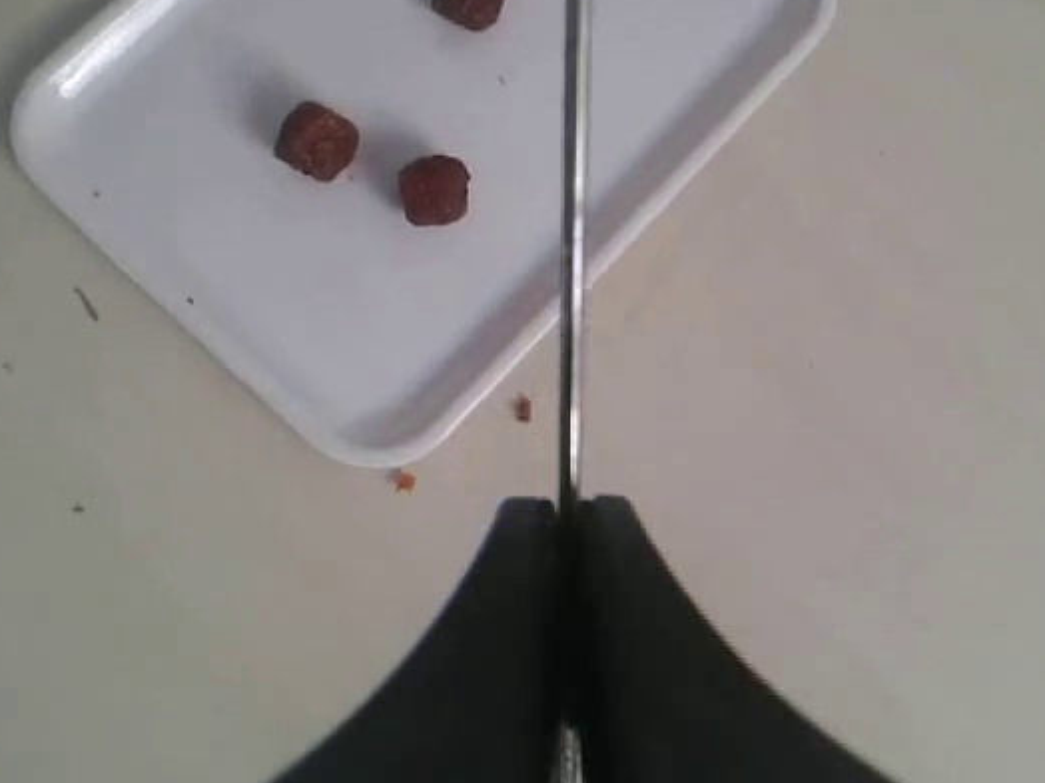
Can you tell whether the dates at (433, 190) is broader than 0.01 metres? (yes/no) Yes
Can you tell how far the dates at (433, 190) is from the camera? 0.335 metres
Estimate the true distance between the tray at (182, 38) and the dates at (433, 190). 0.115 metres
